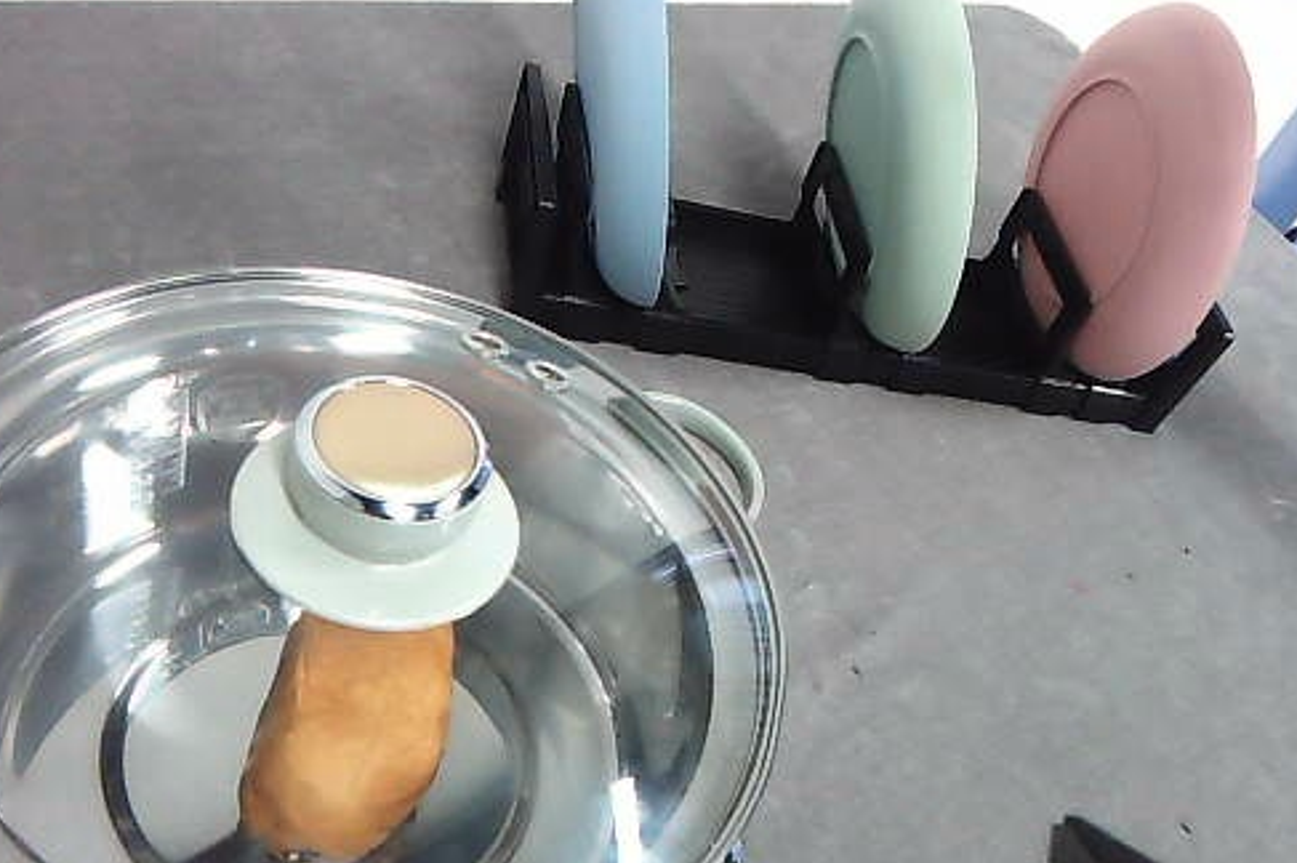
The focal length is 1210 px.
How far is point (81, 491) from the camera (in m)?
0.363
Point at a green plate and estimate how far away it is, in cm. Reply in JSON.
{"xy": [901, 142], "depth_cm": 58.5}
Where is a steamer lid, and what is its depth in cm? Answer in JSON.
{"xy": [86, 542], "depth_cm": 37.3}
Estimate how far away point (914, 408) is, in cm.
69.9
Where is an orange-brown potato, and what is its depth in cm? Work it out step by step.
Location: (352, 725)
Opposite edges: (255, 729), (443, 750)
Size in pixels = sqrt((443 - 255)**2 + (750 - 729)**2) = 189 px
Physical size ~ 5.4 cm
Depth = focal length * physical size / size in pixels = 1210 * 5.4 / 189 = 34.6 cm
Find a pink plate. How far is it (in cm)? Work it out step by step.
Location: (1141, 179)
Opposite edges: (1115, 378), (1162, 5)
Size in pixels = sqrt((1162 - 1115)**2 + (378 - 5)**2) = 376 px
Physical size ~ 19.5 cm
Depth = focal length * physical size / size in pixels = 1210 * 19.5 / 376 = 62.8 cm
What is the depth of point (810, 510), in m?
0.621
